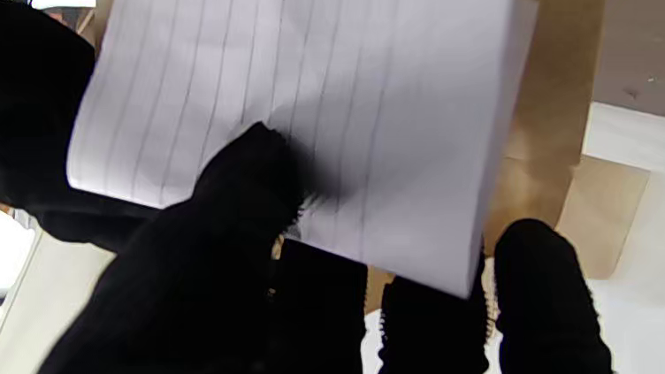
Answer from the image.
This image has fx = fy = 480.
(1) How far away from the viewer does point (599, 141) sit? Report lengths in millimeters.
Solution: I'd say 487 mm.
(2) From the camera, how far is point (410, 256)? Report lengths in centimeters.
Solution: It's about 11.2 cm away.
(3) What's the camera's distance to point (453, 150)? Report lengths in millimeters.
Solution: 110 mm from the camera.
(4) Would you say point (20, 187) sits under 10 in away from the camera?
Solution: Yes
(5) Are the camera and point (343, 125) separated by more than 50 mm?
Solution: Yes
